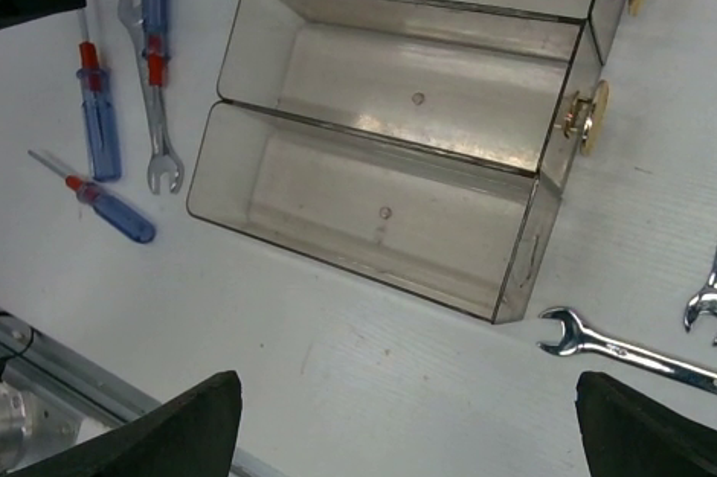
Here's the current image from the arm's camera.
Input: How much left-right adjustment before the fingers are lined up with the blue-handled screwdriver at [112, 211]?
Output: That's 24.1 centimeters left.
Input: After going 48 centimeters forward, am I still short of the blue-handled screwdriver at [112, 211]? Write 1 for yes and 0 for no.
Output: 0
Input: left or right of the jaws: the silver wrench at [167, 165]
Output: It's left for the silver wrench at [167, 165].
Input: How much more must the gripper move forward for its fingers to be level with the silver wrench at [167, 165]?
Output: Approx. 31.6 centimeters.
